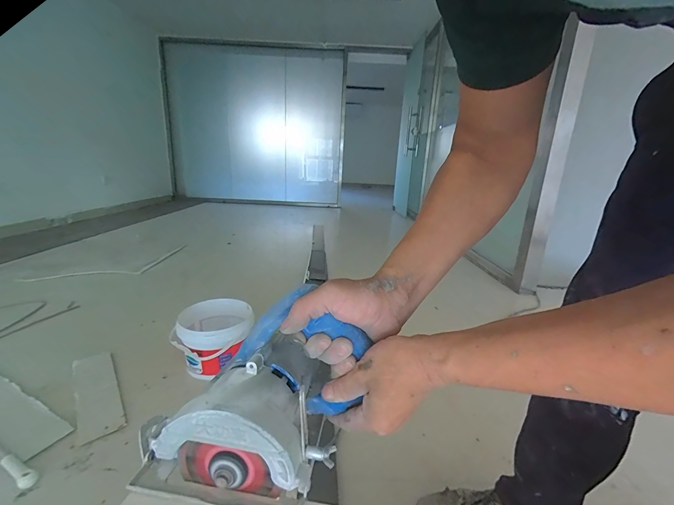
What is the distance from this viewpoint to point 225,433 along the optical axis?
25.1 cm

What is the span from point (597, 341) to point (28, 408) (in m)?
1.232

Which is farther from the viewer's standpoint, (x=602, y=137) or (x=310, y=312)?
(x=602, y=137)

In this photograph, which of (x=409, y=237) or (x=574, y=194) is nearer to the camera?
(x=409, y=237)

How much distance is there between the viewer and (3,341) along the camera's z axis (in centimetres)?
107.4

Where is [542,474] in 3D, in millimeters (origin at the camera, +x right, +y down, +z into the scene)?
(333, 360, 501)

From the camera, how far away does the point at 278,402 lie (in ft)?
0.921

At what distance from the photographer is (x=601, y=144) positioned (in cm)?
147.1

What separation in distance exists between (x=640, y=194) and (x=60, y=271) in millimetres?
2381

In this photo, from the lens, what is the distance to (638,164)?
1.382ft

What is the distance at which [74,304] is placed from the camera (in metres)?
1.356

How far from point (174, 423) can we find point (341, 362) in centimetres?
15.1

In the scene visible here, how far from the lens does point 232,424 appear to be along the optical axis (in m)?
0.249

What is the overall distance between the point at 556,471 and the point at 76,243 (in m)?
2.683

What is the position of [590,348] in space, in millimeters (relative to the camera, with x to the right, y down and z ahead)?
(158, 60, 192)

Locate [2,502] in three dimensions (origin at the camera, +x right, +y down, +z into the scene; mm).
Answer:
(-644, 482, 595)

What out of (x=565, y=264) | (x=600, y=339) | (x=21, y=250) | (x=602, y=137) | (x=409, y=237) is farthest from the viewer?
(x=21, y=250)

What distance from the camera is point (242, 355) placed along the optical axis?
1.064 feet

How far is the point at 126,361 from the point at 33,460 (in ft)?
1.094

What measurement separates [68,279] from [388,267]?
1934 millimetres

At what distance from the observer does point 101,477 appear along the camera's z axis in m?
0.658

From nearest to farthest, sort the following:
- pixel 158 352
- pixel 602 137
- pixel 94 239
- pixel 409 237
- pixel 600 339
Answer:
1. pixel 600 339
2. pixel 409 237
3. pixel 158 352
4. pixel 602 137
5. pixel 94 239

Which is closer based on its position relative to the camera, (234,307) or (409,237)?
(409,237)
